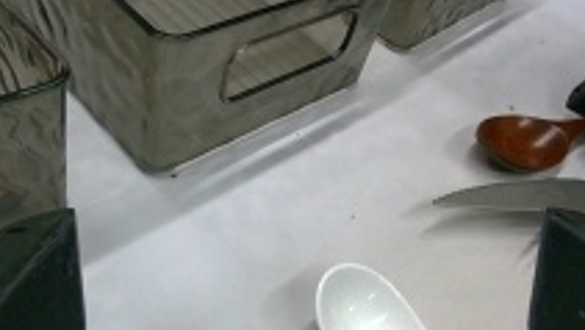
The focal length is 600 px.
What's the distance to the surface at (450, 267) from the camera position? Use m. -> 0.280
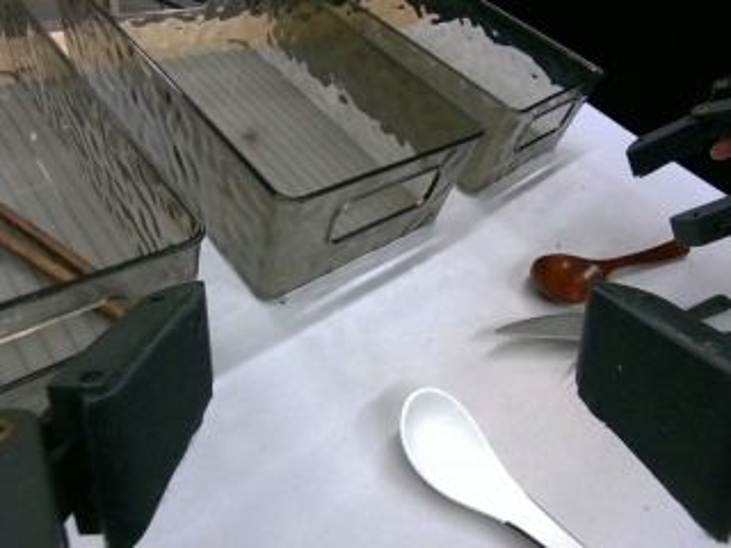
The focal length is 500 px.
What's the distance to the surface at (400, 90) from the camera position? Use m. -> 0.334
